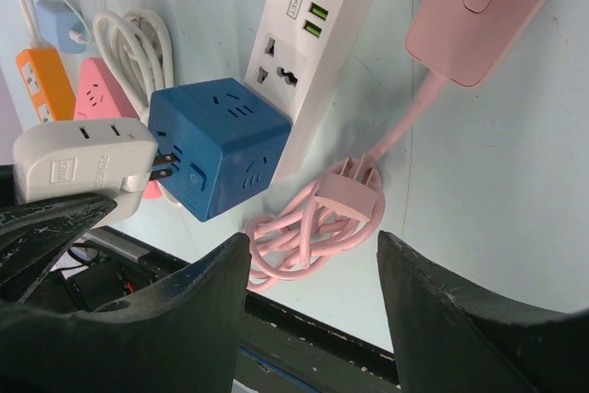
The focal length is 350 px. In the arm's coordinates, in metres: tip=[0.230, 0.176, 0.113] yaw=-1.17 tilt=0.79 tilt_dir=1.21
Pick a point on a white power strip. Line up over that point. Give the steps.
White power strip: at (307, 29)
Going straight down, the gripper lands at: (381, 194)
Gap right in the image ~ -0.054 m
Gap up in the image ~ 0.087 m
Image right, in the arm's axes = (cos(yaw), sin(yaw)) = (cos(-1.17), sin(-1.17)) = (0.390, -0.921)
Image up, in the arm's axes = (-sin(yaw), cos(yaw)) = (0.921, 0.390)
Move = gap right * image right + gap up * image up = -0.054 * (0.390, -0.921) + 0.087 * (0.921, 0.390) = (0.059, 0.084) m
New position = tip + move = (0.230, 0.176) + (0.059, 0.084) = (0.289, 0.260) m
Distance to move = sqrt(0.059**2 + 0.084**2) = 0.103 m
Lined up before the move (within 0.02 m)? 0.103 >= 0.02, so no
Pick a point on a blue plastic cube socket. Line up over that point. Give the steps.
Blue plastic cube socket: at (213, 124)
Going straight down, the gripper lands at: (381, 194)
Gap right in the image ~ -0.075 m
Gap up in the image ~ 0.038 m
Image right, in the arm's axes = (cos(yaw), sin(yaw)) = (cos(-1.17), sin(-1.17)) = (0.390, -0.921)
Image up, in the arm's axes = (-sin(yaw), cos(yaw)) = (0.921, 0.390)
Move = gap right * image right + gap up * image up = -0.075 * (0.390, -0.921) + 0.038 * (0.921, 0.390) = (0.006, 0.084) m
New position = tip + move = (0.230, 0.176) + (0.006, 0.084) = (0.236, 0.260) m
Distance to move = sqrt(0.006**2 + 0.084**2) = 0.084 m
Lined up before the move (within 0.02 m)? 0.084 >= 0.02, so no
